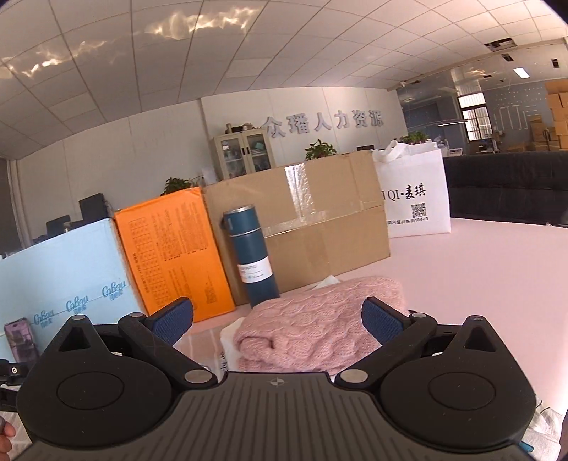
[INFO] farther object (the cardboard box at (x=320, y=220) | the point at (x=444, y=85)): the point at (x=444, y=85)
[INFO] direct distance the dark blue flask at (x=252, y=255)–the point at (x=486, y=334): 44.8 cm
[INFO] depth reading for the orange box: 53.0 cm
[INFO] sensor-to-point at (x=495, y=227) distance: 59.6 cm
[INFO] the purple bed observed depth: no purple bed in this image
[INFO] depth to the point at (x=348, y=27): 234.2 cm
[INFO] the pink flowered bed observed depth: not in this picture
